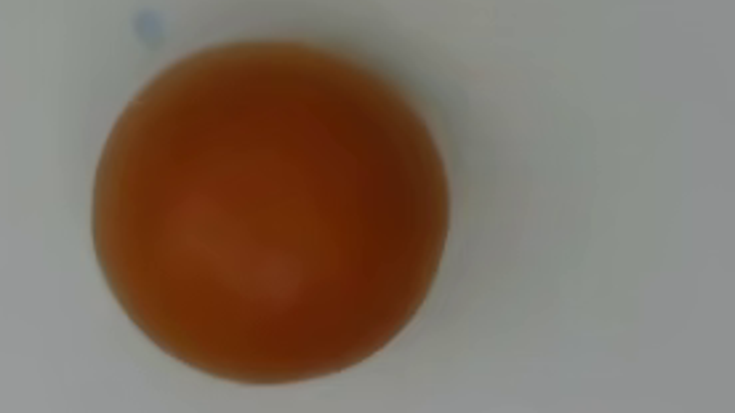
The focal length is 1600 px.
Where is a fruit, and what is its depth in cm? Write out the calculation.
Location: (267, 209)
Endpoints: (94, 213), (446, 213)
Apparent span = 446 - 94 = 352 px
Real span ≈ 6.5 cm
Distance = focal length × real span / apparent span = 1600 × 6.5 / 352 = 29.5 cm
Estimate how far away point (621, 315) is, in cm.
33.2
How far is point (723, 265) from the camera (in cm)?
33.3
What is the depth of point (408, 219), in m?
0.29
